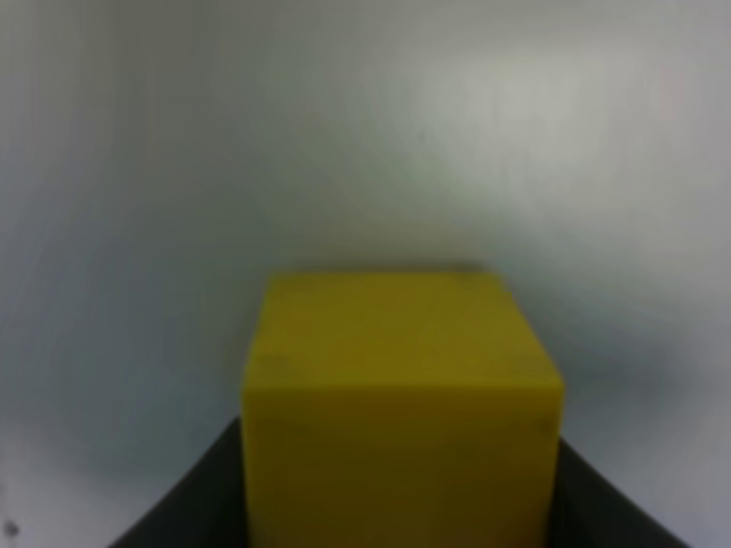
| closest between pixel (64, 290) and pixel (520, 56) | pixel (520, 56) |
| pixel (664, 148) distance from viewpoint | 0.136m |
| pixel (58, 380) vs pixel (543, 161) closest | pixel (543, 161) |
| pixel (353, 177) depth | 0.139m |
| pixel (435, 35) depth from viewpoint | 0.127m |
